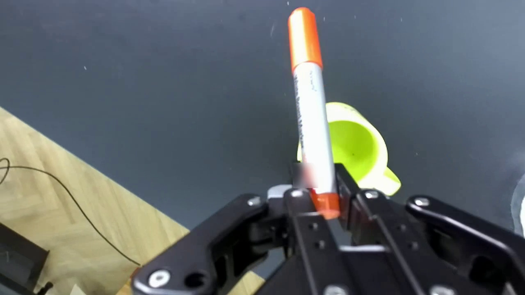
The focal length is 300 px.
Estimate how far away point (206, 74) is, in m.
0.384
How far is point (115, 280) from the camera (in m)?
1.483
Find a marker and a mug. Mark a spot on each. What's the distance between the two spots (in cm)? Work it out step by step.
Marker: at (305, 50), depth: about 18.6 cm
Mug: at (367, 171), depth: about 31.0 cm
Gap across the image: about 11.7 cm
Depth gap = 31.0 - 18.6 = 12.4 cm
Total distance = sqrt(gap across the image^2 + depth gap^2) = sqrt(11.7^2 + 12.4^2) = 17.0 cm
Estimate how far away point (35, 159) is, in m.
1.334
